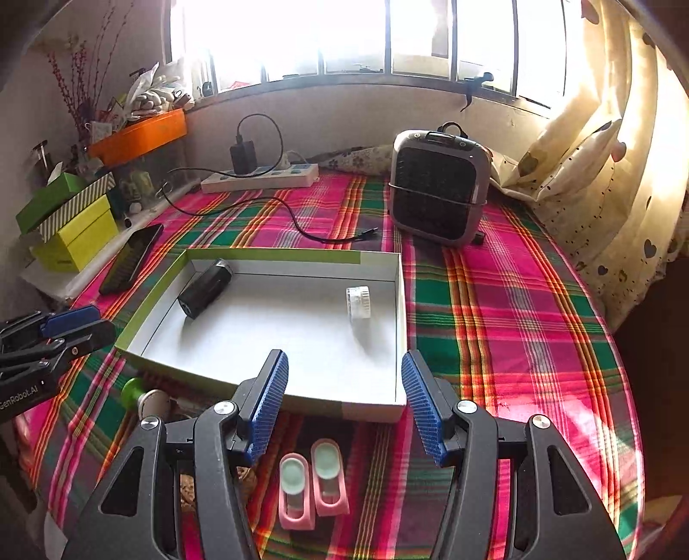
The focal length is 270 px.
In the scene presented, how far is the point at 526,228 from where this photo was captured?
1.167ft

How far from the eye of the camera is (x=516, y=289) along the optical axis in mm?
251

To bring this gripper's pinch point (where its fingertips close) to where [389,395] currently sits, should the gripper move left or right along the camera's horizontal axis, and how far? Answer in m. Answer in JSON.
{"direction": "right", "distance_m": 0.032}

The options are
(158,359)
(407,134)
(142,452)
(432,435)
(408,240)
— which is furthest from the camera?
(408,240)

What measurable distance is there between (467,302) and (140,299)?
0.378m

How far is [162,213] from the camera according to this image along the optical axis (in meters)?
0.450

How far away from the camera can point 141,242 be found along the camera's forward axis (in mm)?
339

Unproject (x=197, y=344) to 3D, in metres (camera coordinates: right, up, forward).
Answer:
(-0.132, -0.051, 0.212)

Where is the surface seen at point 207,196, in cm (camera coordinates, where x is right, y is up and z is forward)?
(-28.5, 19.6, 48.5)

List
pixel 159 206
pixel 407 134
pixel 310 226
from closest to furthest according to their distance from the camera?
pixel 407 134, pixel 310 226, pixel 159 206

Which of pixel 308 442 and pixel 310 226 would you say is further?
pixel 310 226

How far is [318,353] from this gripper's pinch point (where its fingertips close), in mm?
81

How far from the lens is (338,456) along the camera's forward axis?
0.130 m

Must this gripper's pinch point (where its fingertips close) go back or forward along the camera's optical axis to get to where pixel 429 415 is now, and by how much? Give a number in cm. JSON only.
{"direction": "back", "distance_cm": 5.1}

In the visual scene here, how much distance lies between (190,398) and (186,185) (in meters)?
0.617

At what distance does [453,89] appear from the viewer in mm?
390

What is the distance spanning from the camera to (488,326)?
21.7cm

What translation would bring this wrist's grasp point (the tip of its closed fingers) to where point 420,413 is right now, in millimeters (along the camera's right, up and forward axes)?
(28, -9, -42)

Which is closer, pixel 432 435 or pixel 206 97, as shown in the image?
pixel 432 435

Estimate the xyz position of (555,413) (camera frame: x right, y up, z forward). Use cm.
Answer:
(17.3, -10.1, 14.5)

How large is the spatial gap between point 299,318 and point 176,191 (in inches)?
22.37

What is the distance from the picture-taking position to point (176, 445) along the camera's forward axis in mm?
60

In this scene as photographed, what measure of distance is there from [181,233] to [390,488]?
43.9 centimetres

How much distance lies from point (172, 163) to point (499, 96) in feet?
2.577

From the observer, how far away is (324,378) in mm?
189

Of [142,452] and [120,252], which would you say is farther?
[120,252]

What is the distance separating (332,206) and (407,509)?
38.9 centimetres
